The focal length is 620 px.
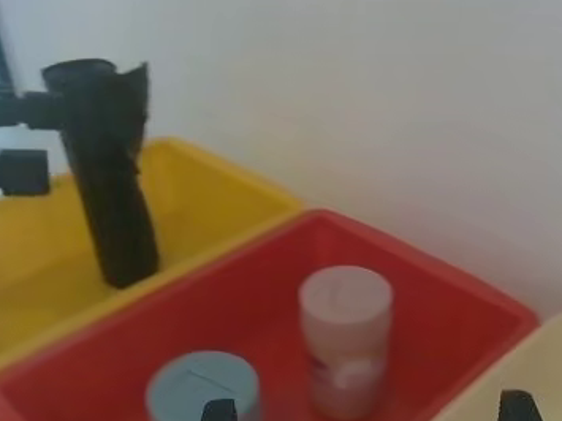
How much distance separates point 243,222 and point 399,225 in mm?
122

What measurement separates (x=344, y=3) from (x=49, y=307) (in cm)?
29.9

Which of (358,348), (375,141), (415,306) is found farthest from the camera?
(375,141)

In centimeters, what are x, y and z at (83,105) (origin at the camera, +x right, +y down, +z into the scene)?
(-12.0, -6.3, 40.1)

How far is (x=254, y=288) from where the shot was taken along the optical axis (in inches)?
16.17

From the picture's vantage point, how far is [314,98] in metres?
0.493

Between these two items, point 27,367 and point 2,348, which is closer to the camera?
point 27,367

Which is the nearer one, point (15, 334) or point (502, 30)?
point (502, 30)

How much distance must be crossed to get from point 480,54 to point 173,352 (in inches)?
10.19

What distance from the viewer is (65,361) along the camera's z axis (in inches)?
13.39

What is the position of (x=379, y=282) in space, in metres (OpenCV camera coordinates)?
(0.053, 0.039, 0.331)

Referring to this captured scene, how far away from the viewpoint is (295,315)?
431 millimetres

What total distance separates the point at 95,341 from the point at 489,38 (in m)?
0.284

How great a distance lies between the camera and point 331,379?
0.334m

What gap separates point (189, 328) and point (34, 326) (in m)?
0.131

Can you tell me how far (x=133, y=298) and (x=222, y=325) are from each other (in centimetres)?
6.5

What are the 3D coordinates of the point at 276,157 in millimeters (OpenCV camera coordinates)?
(-3, -45, 549)

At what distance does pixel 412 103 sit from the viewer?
0.426 meters

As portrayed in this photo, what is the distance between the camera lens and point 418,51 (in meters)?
0.407

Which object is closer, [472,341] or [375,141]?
[472,341]

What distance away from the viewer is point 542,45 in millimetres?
342

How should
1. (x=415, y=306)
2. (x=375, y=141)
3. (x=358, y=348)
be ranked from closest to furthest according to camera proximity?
(x=358, y=348) → (x=415, y=306) → (x=375, y=141)

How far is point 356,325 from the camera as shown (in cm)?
31.1
